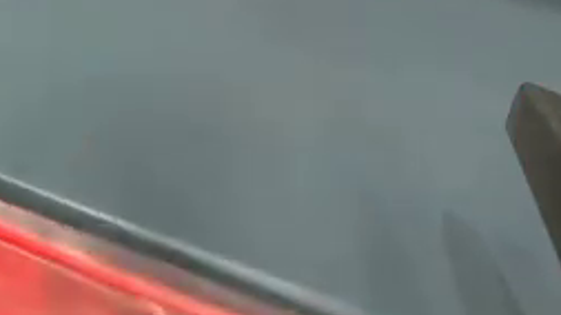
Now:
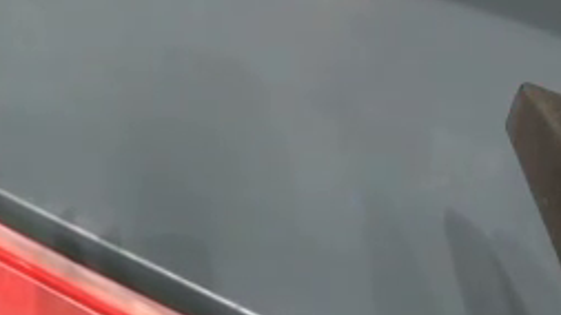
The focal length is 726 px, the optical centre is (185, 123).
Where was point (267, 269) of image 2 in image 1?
[128, 185]
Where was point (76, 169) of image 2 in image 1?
out of view
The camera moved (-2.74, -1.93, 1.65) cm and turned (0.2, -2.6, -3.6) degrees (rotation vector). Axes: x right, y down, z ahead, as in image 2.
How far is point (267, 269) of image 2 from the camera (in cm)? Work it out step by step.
Match in image 1: (128, 185)
Lens distortion: small
Corrected for the turn = (128, 185) rotated by (-0.2, 2.6, 3.6) degrees = (157, 185)
Disparity in x = 157 − 267 = -110 px
Pixels from centre = 157 − 185 = -28 px
Depth = (focal length × move right − pixels from centre × move ahead) ÷ disparity = (726 × (-2.74) − (-28) × 1.65) ÷ (-110) = (-1989.24 − (-46.2)) ÷ (-110) = -1943.04 ÷ (-110) = 17.7 cm
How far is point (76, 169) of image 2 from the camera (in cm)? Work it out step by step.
Match in image 1: out of view, so can't triangulate
Depth ≈ 19.5 cm
